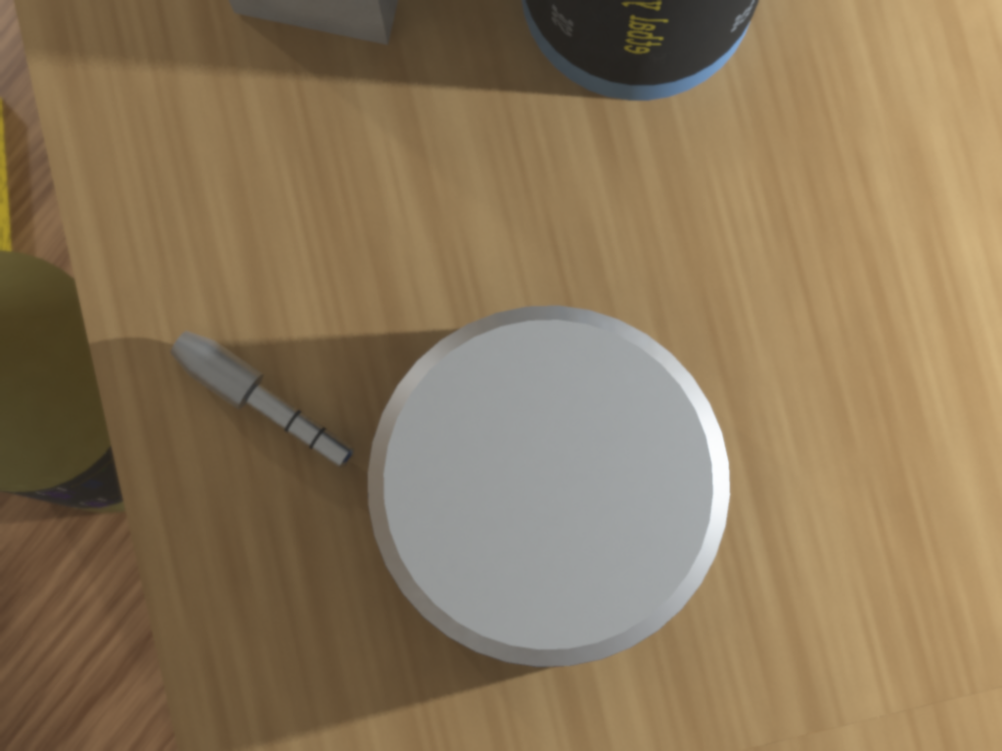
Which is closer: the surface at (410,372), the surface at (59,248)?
The surface at (410,372).
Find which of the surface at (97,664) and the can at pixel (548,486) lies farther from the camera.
The surface at (97,664).
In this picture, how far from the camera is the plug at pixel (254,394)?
About 0.494 metres.
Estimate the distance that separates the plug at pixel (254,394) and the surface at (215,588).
About 0.049 metres.
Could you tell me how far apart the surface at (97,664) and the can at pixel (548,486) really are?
About 0.400 metres.
